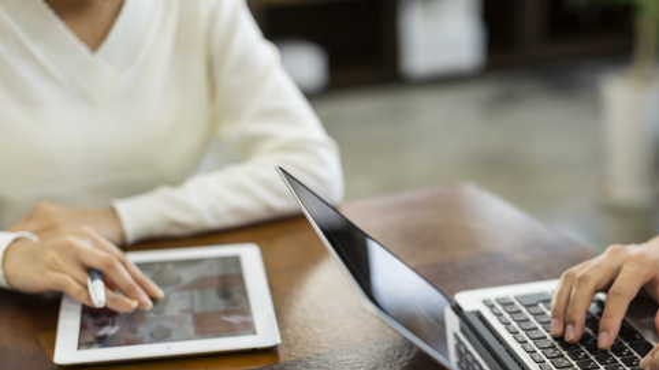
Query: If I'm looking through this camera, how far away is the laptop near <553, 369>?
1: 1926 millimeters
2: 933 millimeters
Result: 2
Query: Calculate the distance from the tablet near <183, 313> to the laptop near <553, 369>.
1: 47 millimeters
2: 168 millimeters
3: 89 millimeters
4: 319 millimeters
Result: 4
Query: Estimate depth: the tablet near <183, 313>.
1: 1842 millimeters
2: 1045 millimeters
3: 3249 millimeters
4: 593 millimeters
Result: 2
